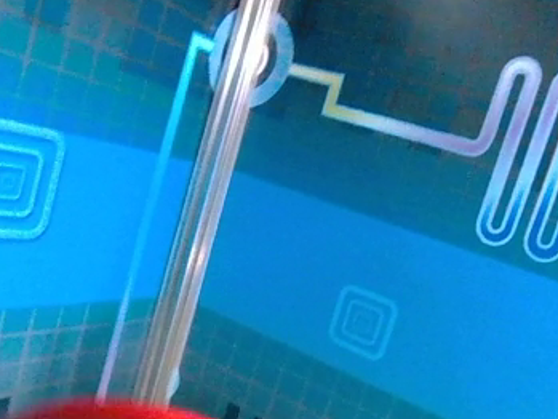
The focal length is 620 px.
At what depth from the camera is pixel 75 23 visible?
624 mm

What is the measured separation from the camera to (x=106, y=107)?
68.3 centimetres

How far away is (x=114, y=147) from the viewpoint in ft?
2.327

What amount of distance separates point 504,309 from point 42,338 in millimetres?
510

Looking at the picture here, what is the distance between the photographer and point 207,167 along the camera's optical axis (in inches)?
32.23

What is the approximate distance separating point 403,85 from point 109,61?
32.3cm

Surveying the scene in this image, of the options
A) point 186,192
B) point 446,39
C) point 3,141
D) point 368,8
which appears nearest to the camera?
point 3,141

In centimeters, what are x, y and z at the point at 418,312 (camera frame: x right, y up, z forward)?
(16.0, -11.9, 70.0)

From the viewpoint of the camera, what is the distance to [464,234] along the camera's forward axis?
2.225ft

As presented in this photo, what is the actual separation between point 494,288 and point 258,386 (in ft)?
1.084

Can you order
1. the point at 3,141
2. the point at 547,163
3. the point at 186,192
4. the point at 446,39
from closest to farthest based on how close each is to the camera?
the point at 3,141
the point at 547,163
the point at 446,39
the point at 186,192

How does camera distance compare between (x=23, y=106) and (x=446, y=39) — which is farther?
(x=446, y=39)

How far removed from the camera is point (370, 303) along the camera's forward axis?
72.9 centimetres

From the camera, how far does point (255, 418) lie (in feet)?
2.626

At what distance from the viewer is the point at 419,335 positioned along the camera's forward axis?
0.697m

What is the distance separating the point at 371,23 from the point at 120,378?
0.554 meters

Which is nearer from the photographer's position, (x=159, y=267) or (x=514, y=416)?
(x=514, y=416)

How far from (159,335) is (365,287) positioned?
0.298m

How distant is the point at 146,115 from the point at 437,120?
331mm

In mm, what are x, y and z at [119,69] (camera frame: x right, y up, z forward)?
(-168, 146, 683)

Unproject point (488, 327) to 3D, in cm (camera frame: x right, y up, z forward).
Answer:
(22.9, -12.9, 66.0)

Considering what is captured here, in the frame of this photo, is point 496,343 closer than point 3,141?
No

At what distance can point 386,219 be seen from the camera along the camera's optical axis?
724 millimetres
